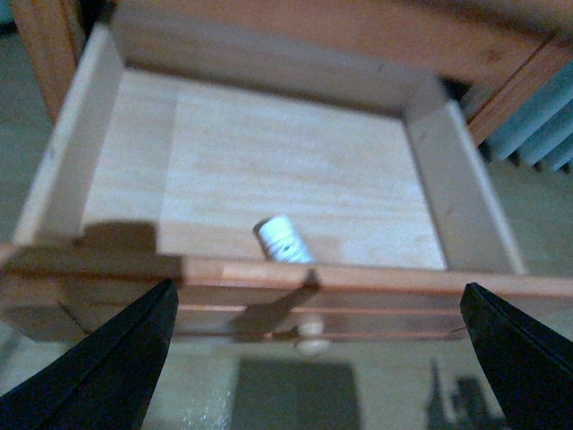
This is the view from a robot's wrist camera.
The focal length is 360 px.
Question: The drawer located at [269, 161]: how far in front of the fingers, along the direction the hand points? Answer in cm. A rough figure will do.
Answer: 30

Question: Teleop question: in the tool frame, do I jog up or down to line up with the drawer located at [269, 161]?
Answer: down

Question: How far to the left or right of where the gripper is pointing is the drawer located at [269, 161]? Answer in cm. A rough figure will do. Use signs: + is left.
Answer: 3

